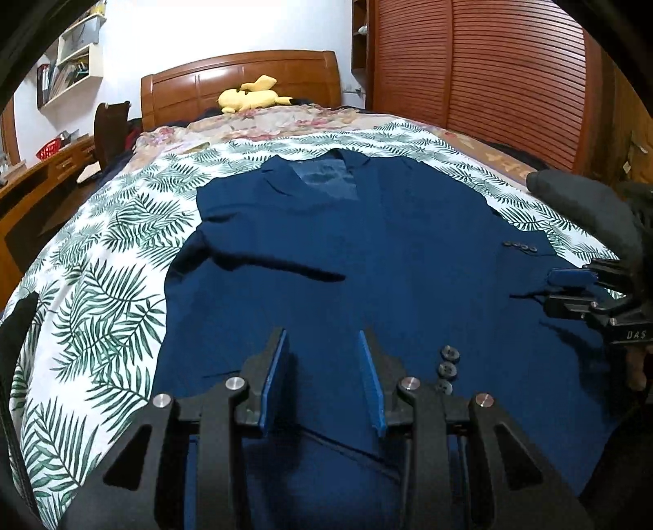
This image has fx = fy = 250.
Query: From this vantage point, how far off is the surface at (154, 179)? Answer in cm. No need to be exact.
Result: 47 centimeters
